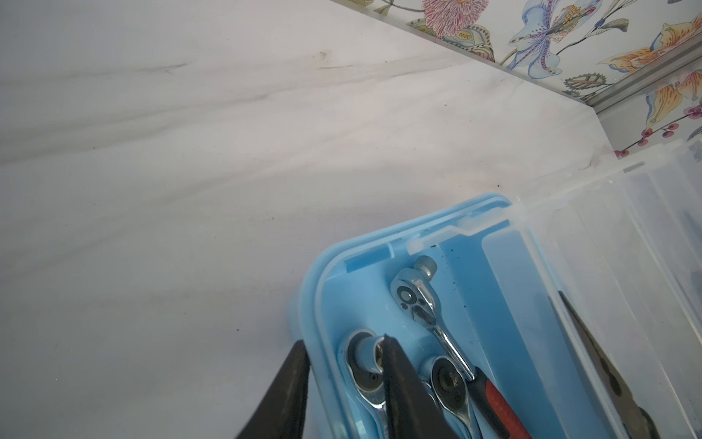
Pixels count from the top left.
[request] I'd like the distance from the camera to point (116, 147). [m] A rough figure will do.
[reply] 0.14 m.
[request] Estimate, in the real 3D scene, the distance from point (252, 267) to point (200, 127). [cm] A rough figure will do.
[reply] 10 cm.
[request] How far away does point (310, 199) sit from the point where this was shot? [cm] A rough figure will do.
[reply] 18 cm.
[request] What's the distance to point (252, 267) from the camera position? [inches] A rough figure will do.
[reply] 6 in.
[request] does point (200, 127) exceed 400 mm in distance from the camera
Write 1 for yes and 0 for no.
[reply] 0
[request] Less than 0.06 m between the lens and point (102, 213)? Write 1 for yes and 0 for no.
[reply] 0
